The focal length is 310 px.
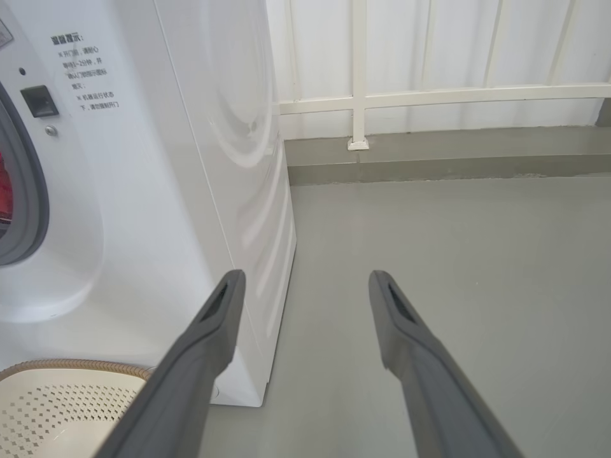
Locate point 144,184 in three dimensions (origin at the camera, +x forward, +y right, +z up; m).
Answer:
(0.246, -0.127, 0.035)

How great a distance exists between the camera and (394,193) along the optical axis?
1023 millimetres

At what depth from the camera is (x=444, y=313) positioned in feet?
1.986

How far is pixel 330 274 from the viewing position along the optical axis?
2.402ft

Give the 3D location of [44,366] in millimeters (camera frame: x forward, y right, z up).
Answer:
(412, -374, -195)

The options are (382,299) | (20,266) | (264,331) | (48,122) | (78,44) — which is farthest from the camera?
(264,331)

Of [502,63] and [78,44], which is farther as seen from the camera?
[502,63]

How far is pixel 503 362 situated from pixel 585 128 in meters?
1.078

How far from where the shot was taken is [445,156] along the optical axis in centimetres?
104.5

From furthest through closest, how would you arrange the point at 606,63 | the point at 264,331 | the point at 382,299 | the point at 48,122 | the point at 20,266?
the point at 606,63 → the point at 264,331 → the point at 20,266 → the point at 48,122 → the point at 382,299

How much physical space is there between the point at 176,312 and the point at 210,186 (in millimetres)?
145

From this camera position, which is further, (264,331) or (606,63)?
(606,63)

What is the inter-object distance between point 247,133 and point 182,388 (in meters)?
0.407

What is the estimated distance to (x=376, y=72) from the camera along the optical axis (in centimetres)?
109.5

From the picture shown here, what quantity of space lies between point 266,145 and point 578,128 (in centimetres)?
122.0

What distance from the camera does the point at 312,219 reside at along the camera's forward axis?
0.941 meters

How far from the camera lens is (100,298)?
1.095 ft

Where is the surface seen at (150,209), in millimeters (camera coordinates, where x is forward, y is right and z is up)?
(259, -129, 16)

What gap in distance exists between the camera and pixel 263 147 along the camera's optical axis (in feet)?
1.701

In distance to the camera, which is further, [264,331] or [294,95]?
[294,95]

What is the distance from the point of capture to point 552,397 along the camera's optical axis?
1.474 ft

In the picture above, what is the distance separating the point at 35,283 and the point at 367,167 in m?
0.933

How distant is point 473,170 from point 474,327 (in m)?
0.637
